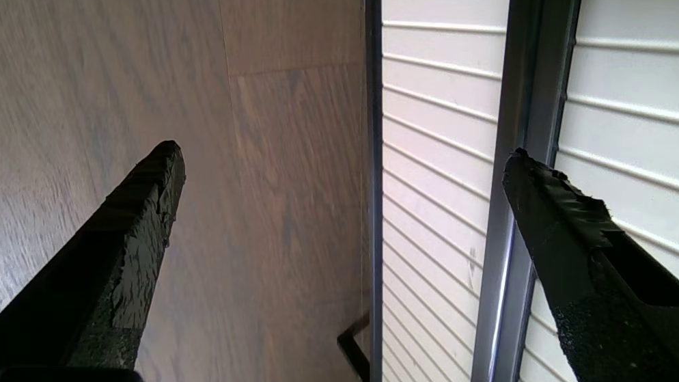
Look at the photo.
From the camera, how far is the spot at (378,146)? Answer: Around 345 mm
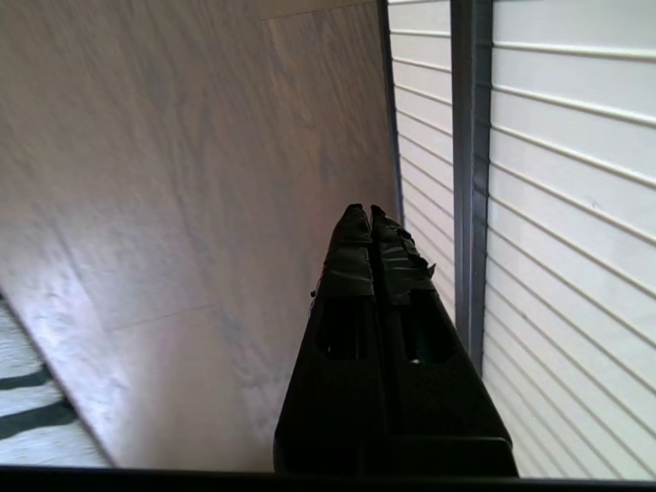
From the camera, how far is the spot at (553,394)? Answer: Around 254 mm
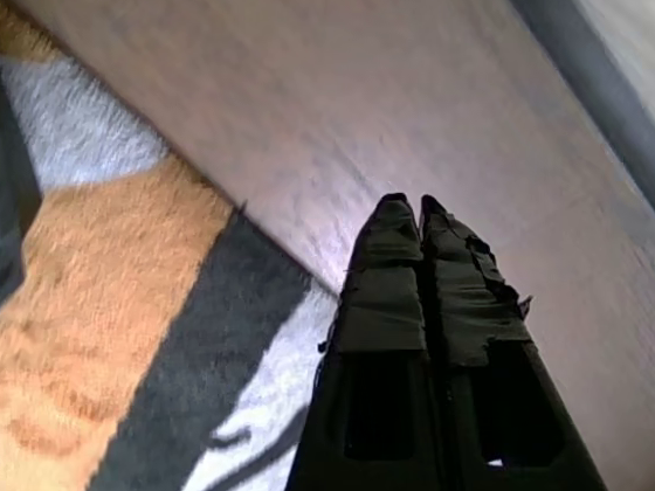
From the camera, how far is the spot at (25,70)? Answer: Around 532 mm
